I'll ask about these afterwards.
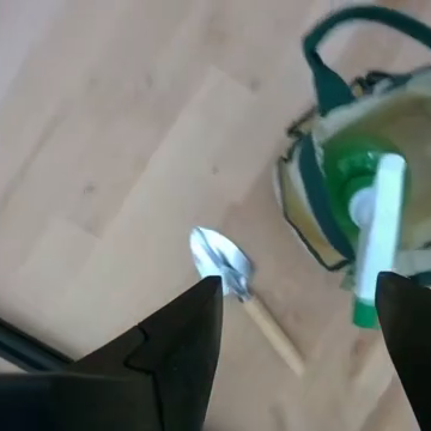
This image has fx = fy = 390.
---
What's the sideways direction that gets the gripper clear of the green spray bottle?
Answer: left
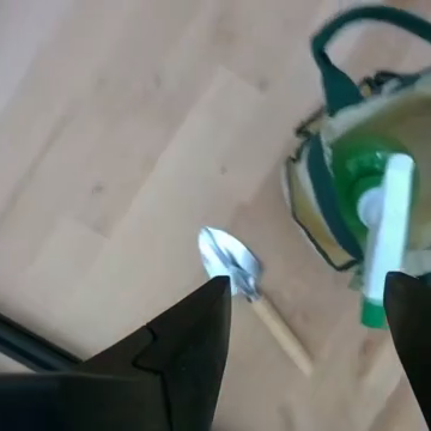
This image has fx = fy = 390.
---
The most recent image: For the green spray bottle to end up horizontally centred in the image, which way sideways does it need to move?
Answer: left
